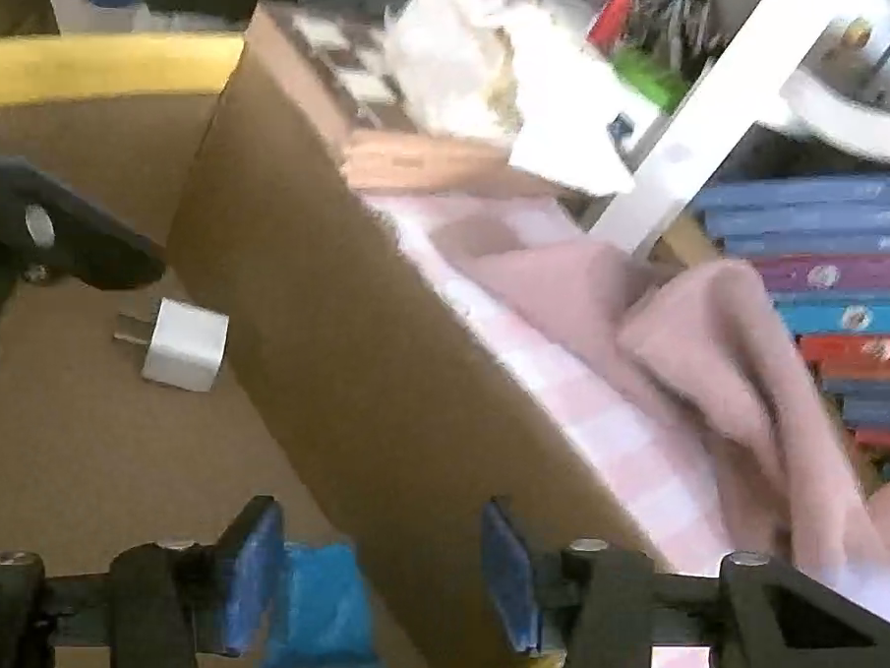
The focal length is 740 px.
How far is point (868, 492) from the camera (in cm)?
40.6
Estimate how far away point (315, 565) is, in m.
0.239
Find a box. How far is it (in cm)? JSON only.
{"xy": [364, 353], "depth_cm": 24.5}
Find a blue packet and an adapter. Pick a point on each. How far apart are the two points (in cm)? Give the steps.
Blue packet: pixel (322, 614), depth ≈ 23.0 cm
Adapter: pixel (184, 345), depth ≈ 27.2 cm
Difference in the image plane ≈ 10.4 cm
Depth difference = 27.2 - 23.0 = 4.2 cm
Distance = √(difference in the image plane² + depth difference²) = √(10.4² + 4.2²) = 11.2 cm
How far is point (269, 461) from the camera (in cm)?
28.2
